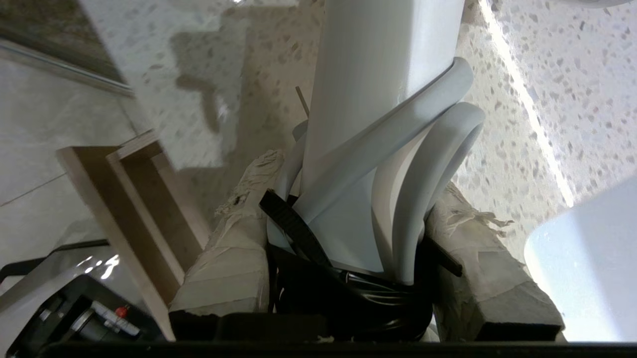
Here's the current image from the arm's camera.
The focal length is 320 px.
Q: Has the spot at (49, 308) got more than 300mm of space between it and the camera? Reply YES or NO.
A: YES
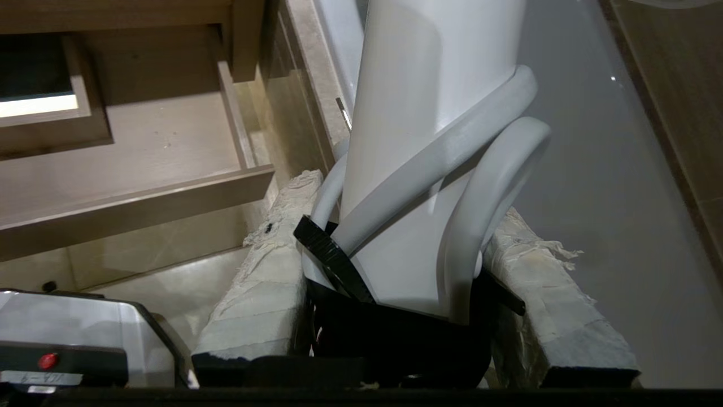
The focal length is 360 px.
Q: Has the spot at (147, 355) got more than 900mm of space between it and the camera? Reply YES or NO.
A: NO
